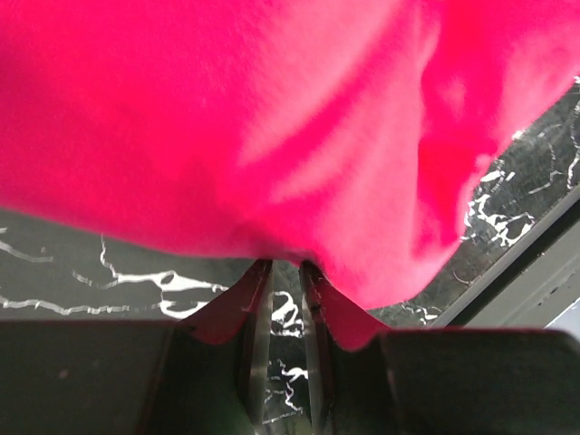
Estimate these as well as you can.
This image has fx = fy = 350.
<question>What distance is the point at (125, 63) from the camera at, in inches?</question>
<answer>~4.1 inches</answer>
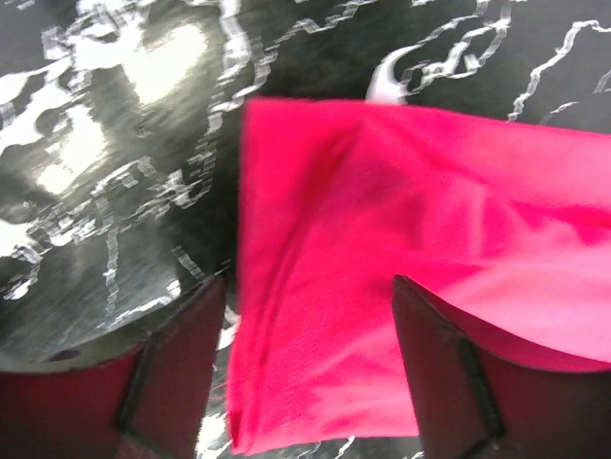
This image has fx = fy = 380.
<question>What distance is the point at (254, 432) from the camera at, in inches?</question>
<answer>~6.2 inches</answer>
